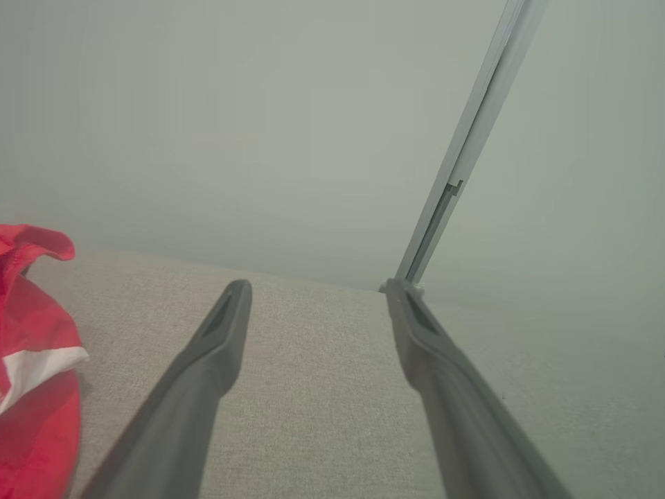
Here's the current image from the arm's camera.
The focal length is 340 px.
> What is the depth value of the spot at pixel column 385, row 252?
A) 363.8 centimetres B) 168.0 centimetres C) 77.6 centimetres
C
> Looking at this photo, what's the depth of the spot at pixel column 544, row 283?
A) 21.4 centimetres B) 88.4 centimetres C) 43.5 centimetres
B
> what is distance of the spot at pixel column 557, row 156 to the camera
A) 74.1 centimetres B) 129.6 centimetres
A
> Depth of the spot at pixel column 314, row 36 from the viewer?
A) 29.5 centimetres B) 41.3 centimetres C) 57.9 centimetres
C
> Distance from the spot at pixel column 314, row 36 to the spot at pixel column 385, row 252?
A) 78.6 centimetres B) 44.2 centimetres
B
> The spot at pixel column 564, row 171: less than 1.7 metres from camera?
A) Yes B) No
A
